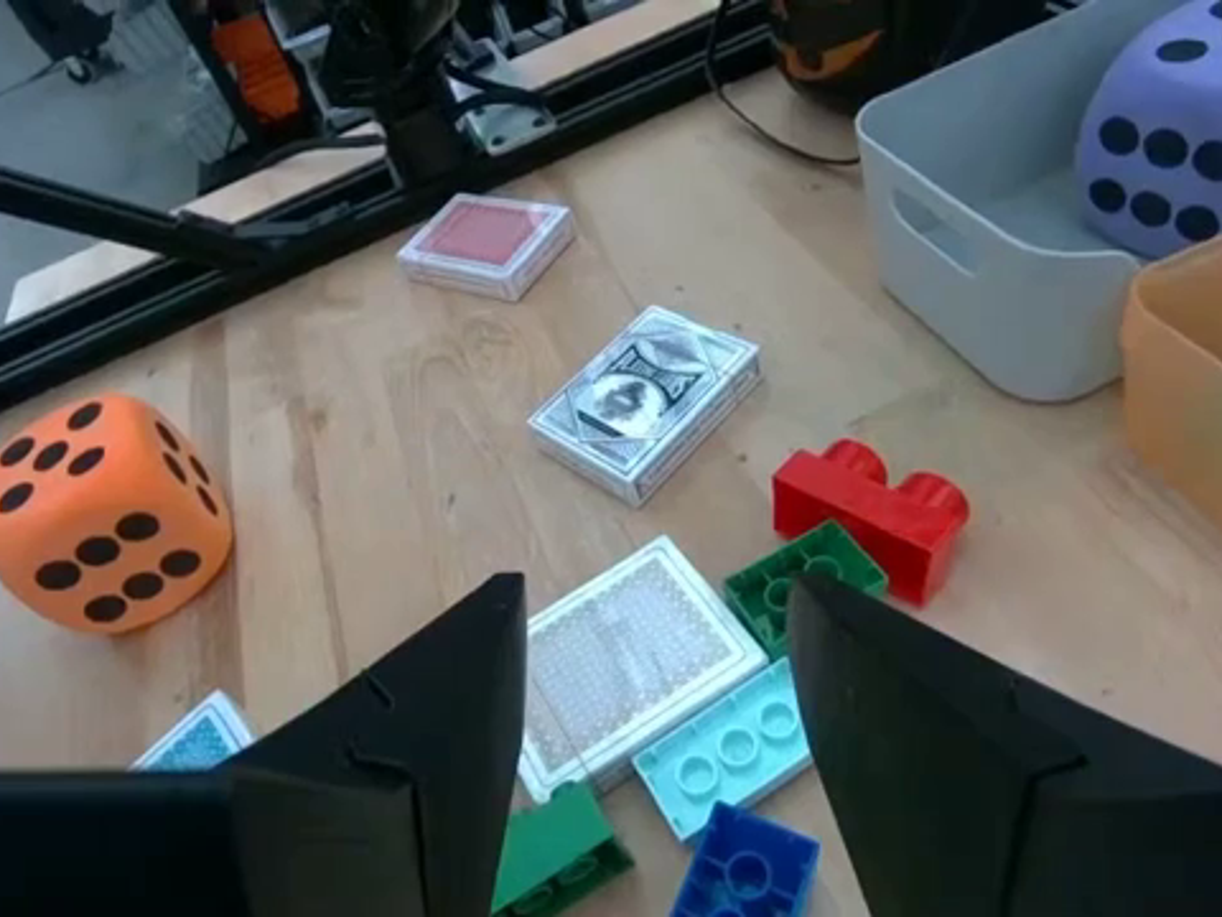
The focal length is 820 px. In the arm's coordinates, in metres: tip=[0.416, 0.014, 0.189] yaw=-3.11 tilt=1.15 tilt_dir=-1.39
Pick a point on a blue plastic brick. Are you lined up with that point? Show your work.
Blue plastic brick: pixel (734, 752)
Spot straight below the gripper: below the image
Gap right in the image ≈ -0.013 m
Gap up in the image ≈ 0.054 m
Image right, in the arm's axes = (cos(yaw), sin(yaw)) = (cos(-3.11), sin(-3.11)) = (-1.000, -0.032)
Image up, in the arm's axes = (-sin(yaw), cos(yaw)) = (0.032, -1.000)
Move = gap right · image right + gap up · image up = -0.013 · (-1.000, -0.032) + 0.054 · (0.032, -1.000) = (0.015, -0.054) m
Target = tip + move = (0.416, 0.014) + (0.015, -0.054) = (0.431, -0.040) m
Length of the move = √(0.015² + (-0.054)²) = 0.056 m
Lined up (within 0.02 m)? 0.056 ≥ 0.02, so no
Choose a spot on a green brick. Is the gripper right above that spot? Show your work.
Green brick: pixel (823, 551)
Spot straight below the gripper: below the image
Gap right in the image ≈ 0.029 m
Gap up in the image ≈ 0.123 m
Image right, in the arm's axes = (cos(yaw), sin(yaw)) = (cos(-3.11), sin(-3.11)) = (-1.000, -0.032)
Image up, in the arm's axes = (-sin(yaw), cos(yaw)) = (0.032, -1.000)
Move = gap right · image right + gap up · image up = 0.029 · (-1.000, -0.032) + 0.123 · (0.032, -1.000) = (-0.025, -0.124) m
Target = tip + move = (0.416, 0.014) + (-0.025, -0.124) = (0.391, -0.110) m
Length of the move = √((-0.025)² + (-0.124)²) = 0.126 m
Lined up (within 0.02 m)? 0.126 ≥ 0.02, so no
